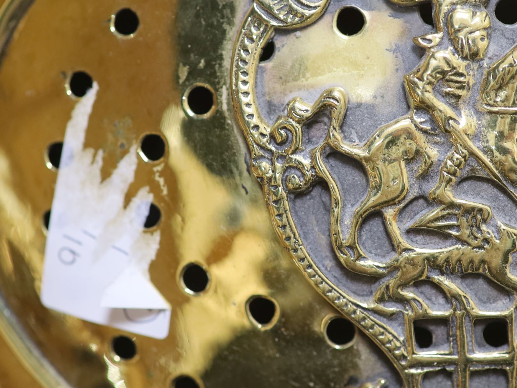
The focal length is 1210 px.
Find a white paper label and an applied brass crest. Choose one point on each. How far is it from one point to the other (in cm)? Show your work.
White paper label: pixel (100, 239), depth ≈ 19.8 cm
Applied brass crest: pixel (453, 165), depth ≈ 18.5 cm
Offset across the image ≈ 5.8 cm
Depth offset = 19.8 - 18.5 = 1.3 cm
Straight-line distance = √(offset across the image² + depth offset²) = √(5.8² + 1.3²) = 5.9 cm
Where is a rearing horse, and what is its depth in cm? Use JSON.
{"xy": [421, 154], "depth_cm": 18.5}
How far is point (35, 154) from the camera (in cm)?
20.1
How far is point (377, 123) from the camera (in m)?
0.186
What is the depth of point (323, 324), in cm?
19.4
